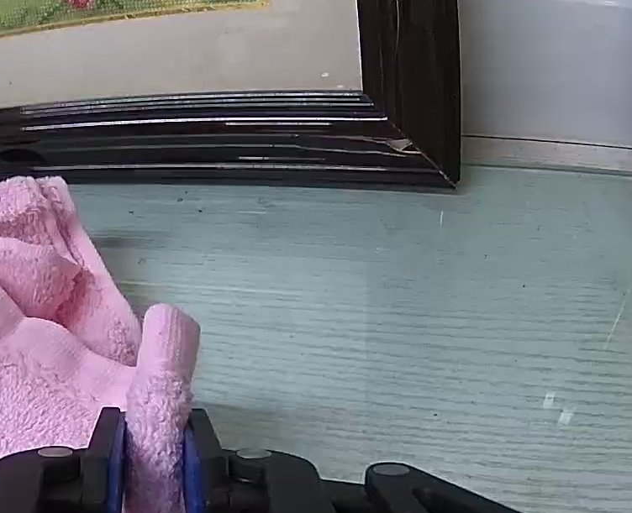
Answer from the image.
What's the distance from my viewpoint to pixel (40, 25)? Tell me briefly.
31.8 cm or so.
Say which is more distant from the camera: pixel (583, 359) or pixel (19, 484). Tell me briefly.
The farther one is pixel (583, 359).
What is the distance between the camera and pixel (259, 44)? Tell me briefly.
That's 30.7 cm.
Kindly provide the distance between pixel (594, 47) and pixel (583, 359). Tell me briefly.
Roughly 20.9 cm.
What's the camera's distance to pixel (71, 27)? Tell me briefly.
I'd estimate 31.7 cm.
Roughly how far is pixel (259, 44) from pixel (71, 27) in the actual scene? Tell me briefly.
Around 10.9 cm.
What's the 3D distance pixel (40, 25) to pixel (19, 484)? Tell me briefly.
They're about 31.5 cm apart.
